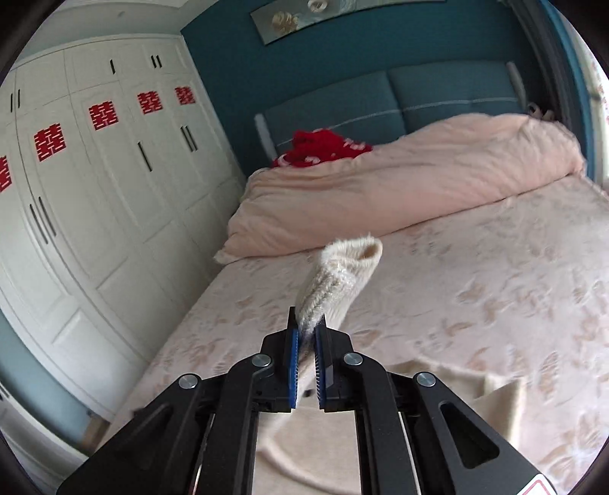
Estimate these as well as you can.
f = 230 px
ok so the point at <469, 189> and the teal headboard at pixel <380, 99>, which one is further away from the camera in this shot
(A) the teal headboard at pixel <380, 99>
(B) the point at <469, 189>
(A)
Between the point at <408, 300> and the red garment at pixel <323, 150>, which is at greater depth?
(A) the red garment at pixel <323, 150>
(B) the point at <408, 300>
(A)
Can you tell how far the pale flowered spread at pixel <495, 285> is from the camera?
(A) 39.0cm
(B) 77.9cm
(A)
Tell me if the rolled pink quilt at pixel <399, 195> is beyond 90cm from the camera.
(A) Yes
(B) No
(B)
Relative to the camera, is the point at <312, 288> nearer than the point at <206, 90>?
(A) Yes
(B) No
(A)
